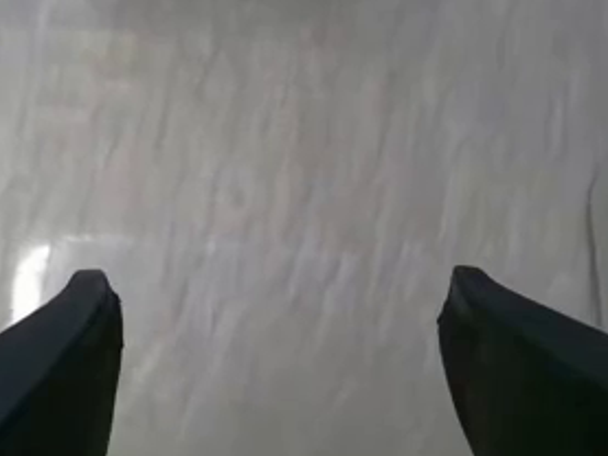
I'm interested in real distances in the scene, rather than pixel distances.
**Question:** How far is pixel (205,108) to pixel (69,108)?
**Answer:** It comes to 5.1 cm.

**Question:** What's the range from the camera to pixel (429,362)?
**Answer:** I'd estimate 25.6 cm.

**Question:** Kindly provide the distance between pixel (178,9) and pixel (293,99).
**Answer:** Straight line: 5.7 cm.

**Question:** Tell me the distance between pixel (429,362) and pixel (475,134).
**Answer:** roughly 8.7 cm

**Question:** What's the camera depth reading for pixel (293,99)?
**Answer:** Somewhere near 26.8 cm.

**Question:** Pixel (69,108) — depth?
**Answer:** That's 25.3 cm.

